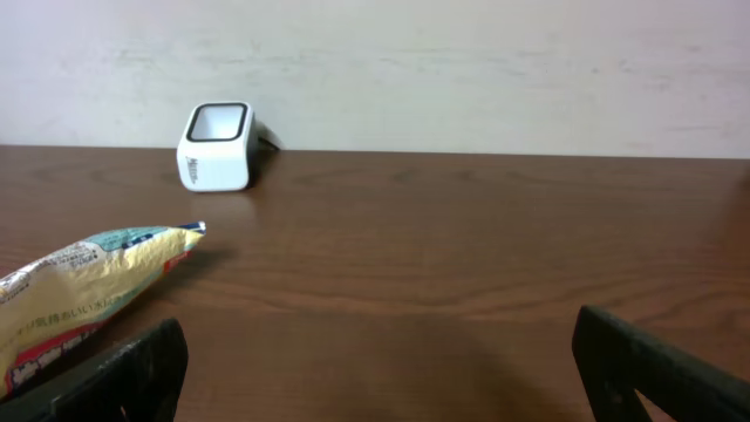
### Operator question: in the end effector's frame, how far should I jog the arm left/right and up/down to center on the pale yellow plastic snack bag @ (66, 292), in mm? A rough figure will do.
203 mm left / 82 mm down.

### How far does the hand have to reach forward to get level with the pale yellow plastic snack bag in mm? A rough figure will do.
Approx. 131 mm.

